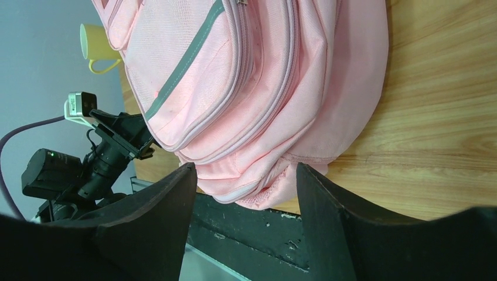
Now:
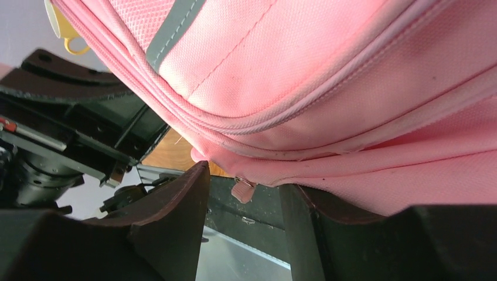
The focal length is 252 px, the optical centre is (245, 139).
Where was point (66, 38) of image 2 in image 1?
[91, 60]
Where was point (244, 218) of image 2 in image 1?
[216, 233]
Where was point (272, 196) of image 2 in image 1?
[240, 214]
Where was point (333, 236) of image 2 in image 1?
on the gripper
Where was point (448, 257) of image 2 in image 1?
on the gripper
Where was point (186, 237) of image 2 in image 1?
on the gripper
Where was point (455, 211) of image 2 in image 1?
on the gripper
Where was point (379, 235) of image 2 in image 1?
on the gripper
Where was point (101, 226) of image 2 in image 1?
on the gripper
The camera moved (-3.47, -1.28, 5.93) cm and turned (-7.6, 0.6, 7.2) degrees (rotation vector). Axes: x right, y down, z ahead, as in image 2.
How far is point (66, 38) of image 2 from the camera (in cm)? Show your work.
Match in image 1: (91, 60)
Lens distortion: small
With the camera's turn undone = (91, 60) rotated by (7.6, -0.6, -7.2) degrees = (69, 43)
Shift in y = 43 - 38 = 5 px, too small to triangulate
Depth by eye ≈ 52.8 cm
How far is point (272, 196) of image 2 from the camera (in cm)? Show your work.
Match in image 1: (240, 214)
Lens distortion: small
With the camera's turn undone = (240, 214) rotated by (7.6, -0.6, -7.2) degrees = (245, 179)
Shift in x = 245 - 272 = -27 px
Pixels from centre = 245 - 245 = 0 px
Depth = (focal length · move right - pixels from centre · move ahead) / shift = (252 · (-3.47) - 0 · 5.93) / (-27) = (-874.44 - 0) / (-27) = -874.44 / (-27) = 32.4 cm
